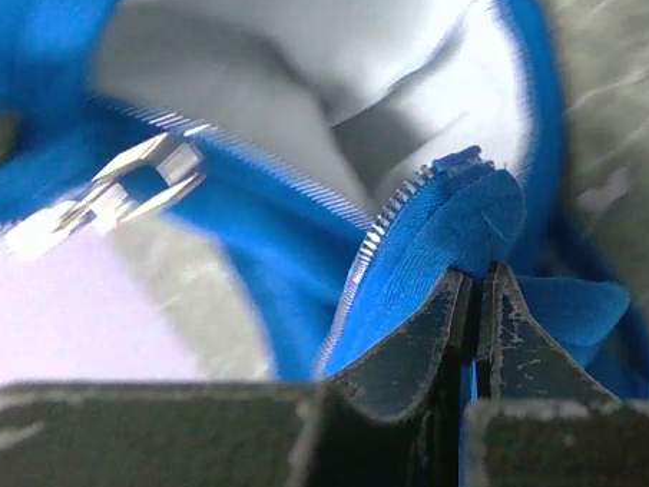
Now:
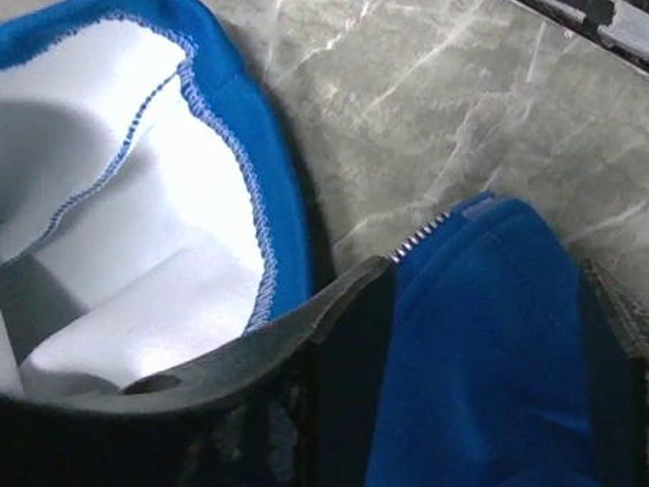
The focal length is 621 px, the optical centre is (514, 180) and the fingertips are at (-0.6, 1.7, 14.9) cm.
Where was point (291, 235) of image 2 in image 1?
[548, 103]
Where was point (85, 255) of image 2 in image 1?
[408, 113]
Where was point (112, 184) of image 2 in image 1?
[428, 65]
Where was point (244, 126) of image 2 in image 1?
[529, 27]
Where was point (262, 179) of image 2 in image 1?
[535, 64]
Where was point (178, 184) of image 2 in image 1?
[470, 68]
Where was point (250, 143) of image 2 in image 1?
[530, 39]
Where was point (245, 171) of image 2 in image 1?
[525, 58]
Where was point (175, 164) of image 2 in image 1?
[472, 55]
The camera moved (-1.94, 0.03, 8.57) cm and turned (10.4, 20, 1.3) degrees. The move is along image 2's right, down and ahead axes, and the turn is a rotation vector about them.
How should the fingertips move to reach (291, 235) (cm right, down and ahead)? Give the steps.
Match in image 1: (548, 103)
Lens distortion: small, but there's too little parallax to triangulate reliably
Depth ≈ 18.5 cm
Right of the camera = (x - centre x) * depth / focal length = (291 - 514) * 18.5 / 621 = -6.6 cm
Down from the camera = (y - centre y) * depth / focal length = (235 - 180) * 18.5 / 621 = 1.6 cm
From the fingertips = (right, down, depth) - fingertips = (-6.6, 1.6, 18.5) - (-0.6, 1.7, 14.9) = (-6.0, -0.1, 3.6) cm
Is that point where the fingertips would close? no
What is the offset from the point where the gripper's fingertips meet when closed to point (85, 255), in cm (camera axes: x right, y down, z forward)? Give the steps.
Match in image 1: (408, 113)
Lens distortion: too large to triangulate
Depth ≈ 23.7 cm
Right of the camera ≈ -16.6 cm
Down from the camera ≈ 2.9 cm
From the fingertips = (right, down, depth) - fingertips = (-16.6, 2.9, 23.7) - (-0.6, 1.7, 14.9) = (-16.0, 1.2, 8.8) cm
Is that point where the fingertips would close? no
